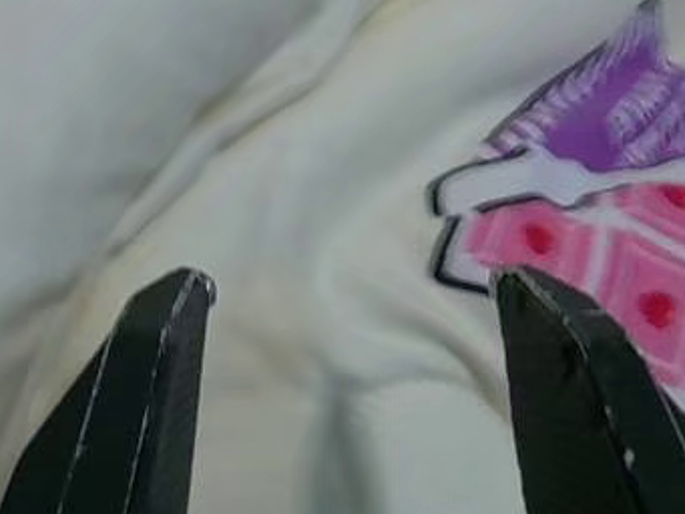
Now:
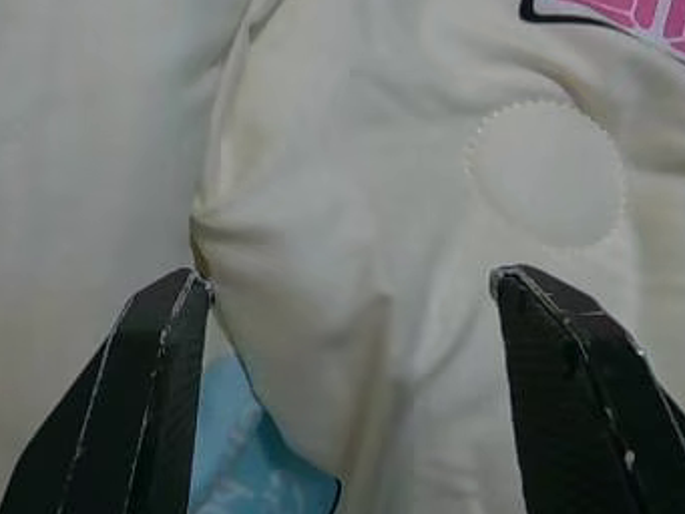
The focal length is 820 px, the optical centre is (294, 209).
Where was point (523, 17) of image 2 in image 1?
[433, 276]
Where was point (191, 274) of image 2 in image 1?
on the gripper
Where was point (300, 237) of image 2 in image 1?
out of view
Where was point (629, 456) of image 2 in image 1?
on the gripper
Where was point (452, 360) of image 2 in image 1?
out of view
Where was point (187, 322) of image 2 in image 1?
on the gripper
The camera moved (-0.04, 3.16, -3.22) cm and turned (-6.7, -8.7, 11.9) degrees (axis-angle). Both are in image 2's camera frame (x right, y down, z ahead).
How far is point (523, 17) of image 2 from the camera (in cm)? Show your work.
Match in image 1: (433, 276)
Lens distortion: small
With the camera's turn undone = (433, 276) rotated by (6.7, 8.7, -11.9) degrees = (566, 137)
Parallax in y = 137 - 17 = 120 px
Pixels from centre = 137 - 209 = -72 px
Depth = (focal length * move down - pixels from centre * move ahead) / parallax = (820 * 3.16 - (-72) * (-3.22)) / 120 = (2591.2 - 231.84) / 120 = 2359.36 / 120 = 19.7 cm
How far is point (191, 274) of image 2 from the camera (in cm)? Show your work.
Match in image 1: it moves with the camera, so can't triangulate
Depth: about 10.9 cm
